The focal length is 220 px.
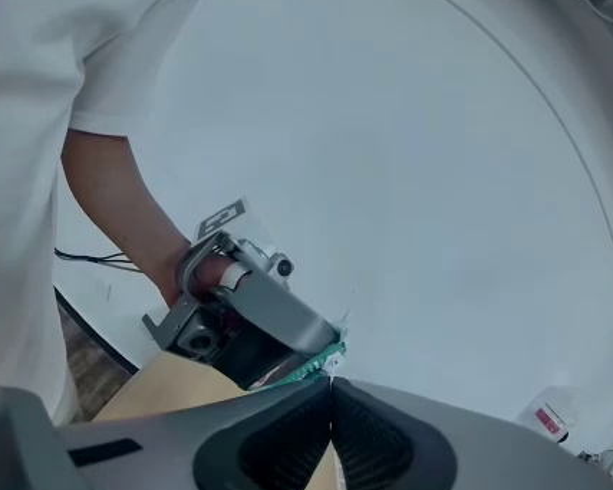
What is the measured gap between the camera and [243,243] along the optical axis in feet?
0.639

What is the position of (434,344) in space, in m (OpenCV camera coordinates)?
(0.501, 0.385, 0.707)

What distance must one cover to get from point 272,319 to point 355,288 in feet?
1.981

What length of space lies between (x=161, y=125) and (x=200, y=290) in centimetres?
80.1

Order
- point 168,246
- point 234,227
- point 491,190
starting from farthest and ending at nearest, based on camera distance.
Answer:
point 491,190, point 168,246, point 234,227

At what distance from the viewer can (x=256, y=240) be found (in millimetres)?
208

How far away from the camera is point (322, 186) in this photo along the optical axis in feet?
2.149

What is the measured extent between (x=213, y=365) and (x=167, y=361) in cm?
29.9

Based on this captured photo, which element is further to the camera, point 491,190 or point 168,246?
point 491,190

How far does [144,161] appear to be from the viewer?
0.690 meters

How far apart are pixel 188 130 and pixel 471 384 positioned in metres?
1.572

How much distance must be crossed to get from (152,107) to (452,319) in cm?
137.5

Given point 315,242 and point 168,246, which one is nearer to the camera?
point 168,246

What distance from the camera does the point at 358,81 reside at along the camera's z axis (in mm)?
591

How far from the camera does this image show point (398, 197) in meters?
0.639

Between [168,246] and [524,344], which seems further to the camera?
[524,344]

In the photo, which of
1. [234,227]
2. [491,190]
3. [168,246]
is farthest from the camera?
[491,190]

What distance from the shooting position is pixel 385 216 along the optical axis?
2.138 ft

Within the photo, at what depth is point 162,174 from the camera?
0.691m

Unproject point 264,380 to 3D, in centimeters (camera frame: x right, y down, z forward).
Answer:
(-3.5, 10.5, 15.0)

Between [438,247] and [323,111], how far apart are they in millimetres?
574

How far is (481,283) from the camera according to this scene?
654 millimetres

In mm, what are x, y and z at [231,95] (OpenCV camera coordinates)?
(-247, -485, 630)
